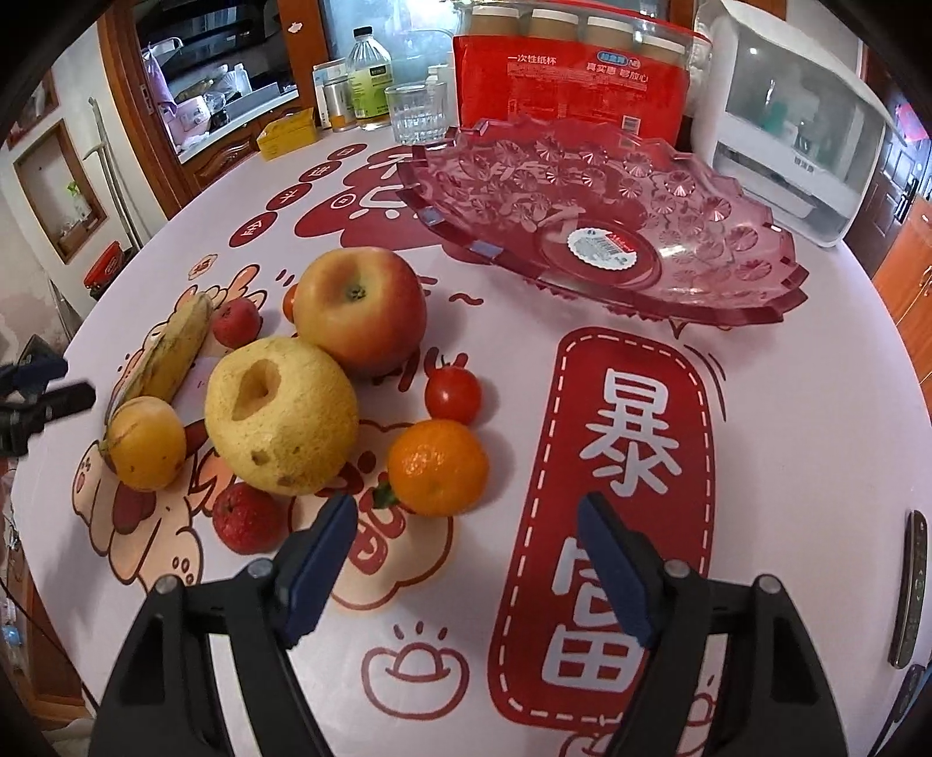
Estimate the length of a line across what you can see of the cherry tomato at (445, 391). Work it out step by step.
True span: about 2.6 cm
Edges: (425, 387), (482, 399)
Apparent span = sqrt((482 - 425)^2 + (399 - 387)^2) = 58 px
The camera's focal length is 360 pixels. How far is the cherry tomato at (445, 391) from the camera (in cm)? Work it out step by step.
Depth = focal length * true span / apparent span = 360 * 2.6 / 58 = 16.1 cm
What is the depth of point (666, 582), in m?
0.061
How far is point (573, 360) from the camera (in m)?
0.189
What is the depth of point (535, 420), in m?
0.172
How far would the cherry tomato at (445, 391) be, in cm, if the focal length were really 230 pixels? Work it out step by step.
Depth = focal length * true span / apparent span = 230 * 2.6 / 58 = 10.3 cm
